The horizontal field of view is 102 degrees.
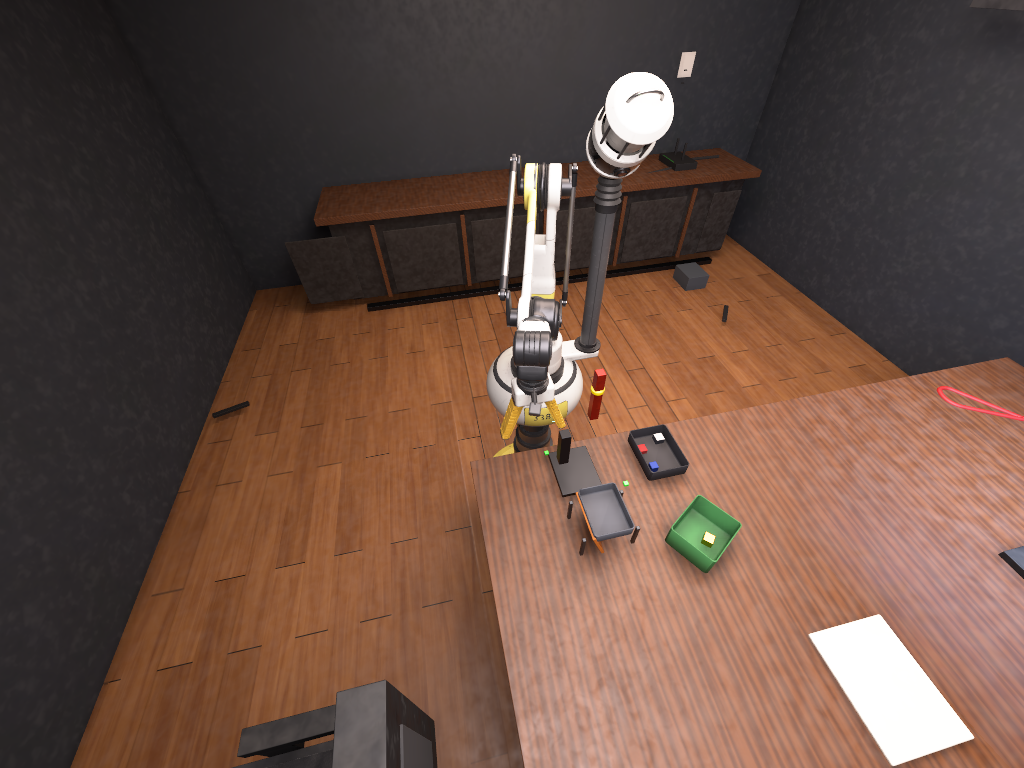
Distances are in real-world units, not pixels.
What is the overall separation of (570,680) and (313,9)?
353.6cm

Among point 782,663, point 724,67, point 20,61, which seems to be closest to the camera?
point 782,663

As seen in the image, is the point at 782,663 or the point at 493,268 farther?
the point at 493,268

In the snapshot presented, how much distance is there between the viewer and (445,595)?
1814 mm

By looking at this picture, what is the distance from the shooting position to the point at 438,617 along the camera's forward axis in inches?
69.02

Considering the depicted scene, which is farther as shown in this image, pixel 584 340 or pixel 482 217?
pixel 482 217

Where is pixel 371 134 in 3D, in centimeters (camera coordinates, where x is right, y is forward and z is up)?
(-100.4, 297.8, 178.3)

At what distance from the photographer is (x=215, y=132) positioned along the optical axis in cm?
278.1

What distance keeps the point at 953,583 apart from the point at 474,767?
5.042ft

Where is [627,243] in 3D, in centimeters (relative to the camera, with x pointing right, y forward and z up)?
(95.1, 343.2, 115.7)

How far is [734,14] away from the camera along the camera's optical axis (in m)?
2.95

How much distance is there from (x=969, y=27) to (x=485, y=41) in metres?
2.63

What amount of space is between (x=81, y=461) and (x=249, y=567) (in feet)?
2.58

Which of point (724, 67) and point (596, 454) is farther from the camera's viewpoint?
point (724, 67)

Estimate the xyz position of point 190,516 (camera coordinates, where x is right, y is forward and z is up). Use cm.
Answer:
(-162.4, 210.5, -66.9)

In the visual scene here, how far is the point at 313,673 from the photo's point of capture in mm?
1623

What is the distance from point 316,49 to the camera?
8.544ft

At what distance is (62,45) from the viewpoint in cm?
194.7

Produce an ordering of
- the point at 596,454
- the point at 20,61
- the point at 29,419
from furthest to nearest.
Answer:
the point at 20,61 → the point at 29,419 → the point at 596,454

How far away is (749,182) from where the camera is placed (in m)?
3.72

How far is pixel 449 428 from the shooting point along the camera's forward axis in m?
2.47

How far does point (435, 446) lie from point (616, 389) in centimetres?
118.5

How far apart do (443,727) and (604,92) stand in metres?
3.89
